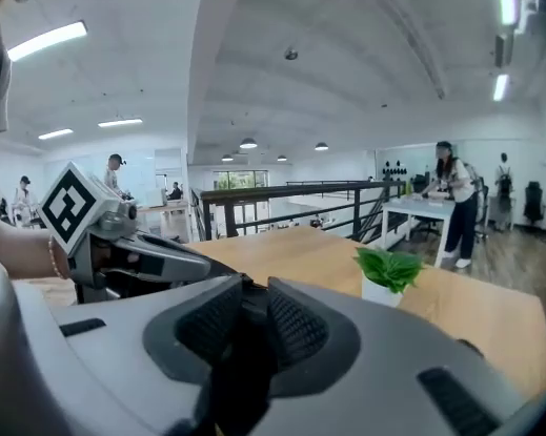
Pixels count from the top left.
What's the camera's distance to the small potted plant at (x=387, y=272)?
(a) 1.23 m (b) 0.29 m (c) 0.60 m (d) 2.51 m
(b)
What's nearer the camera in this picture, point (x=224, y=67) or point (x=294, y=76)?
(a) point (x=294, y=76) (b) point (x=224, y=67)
(b)
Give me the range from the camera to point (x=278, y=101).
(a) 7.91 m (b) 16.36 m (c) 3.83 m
(c)
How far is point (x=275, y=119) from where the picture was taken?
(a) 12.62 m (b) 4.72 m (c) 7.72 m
(b)
